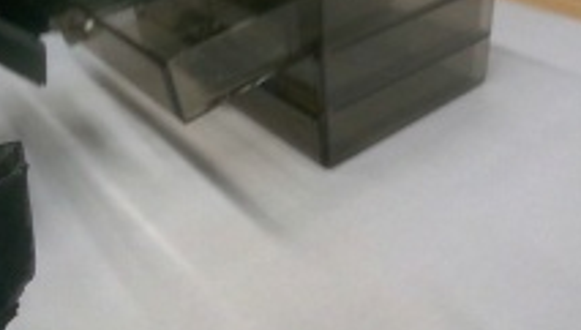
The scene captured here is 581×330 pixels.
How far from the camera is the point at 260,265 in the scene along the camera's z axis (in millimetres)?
274

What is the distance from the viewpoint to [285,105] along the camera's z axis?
331 millimetres

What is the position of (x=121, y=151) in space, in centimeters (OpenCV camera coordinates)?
(-10.4, -0.8, 35.8)

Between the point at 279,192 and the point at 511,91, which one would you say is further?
the point at 511,91

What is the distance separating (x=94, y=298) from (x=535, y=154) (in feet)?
0.77

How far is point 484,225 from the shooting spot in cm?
28.4

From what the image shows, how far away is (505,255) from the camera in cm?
26.8

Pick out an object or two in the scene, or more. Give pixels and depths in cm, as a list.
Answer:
- box [295, 12]: 26.9 cm

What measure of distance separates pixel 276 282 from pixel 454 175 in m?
0.11

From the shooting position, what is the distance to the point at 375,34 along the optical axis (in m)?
0.30

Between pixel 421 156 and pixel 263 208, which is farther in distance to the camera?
pixel 421 156

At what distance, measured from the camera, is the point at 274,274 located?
270 millimetres

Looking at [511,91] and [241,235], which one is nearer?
[241,235]

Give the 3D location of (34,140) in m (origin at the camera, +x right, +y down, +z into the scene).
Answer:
(-0.167, -0.016, 0.376)

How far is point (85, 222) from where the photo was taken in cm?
30.7

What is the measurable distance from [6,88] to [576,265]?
0.40 meters

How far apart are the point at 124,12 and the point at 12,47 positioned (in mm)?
94

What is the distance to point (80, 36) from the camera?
307 mm
